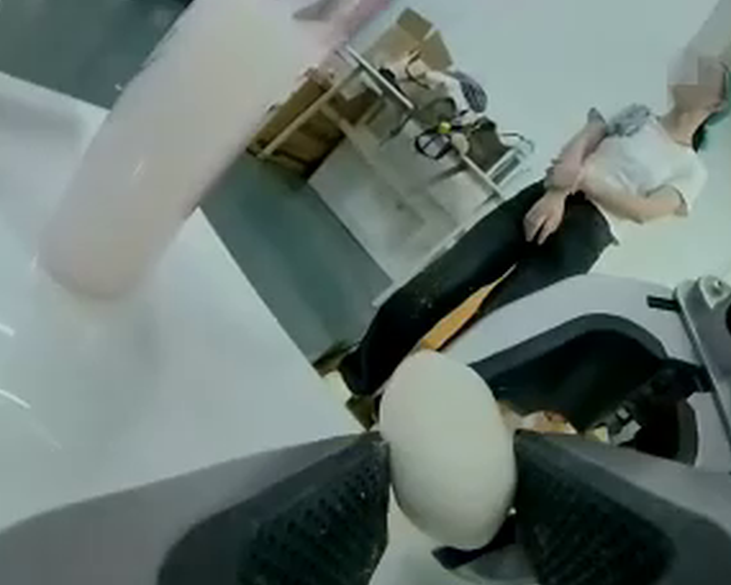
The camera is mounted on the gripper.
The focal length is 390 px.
In the comparison between the point at (x=378, y=78) and the point at (x=468, y=286), the closer to the camera is the point at (x=468, y=286).
Of the point at (x=629, y=237) and the point at (x=470, y=514), the one farther from the camera is the point at (x=629, y=237).
Looking through the camera, the point at (x=578, y=96) is about 5.8 ft away.
From the lens, the point at (x=342, y=93) is about 6.1 ft away.
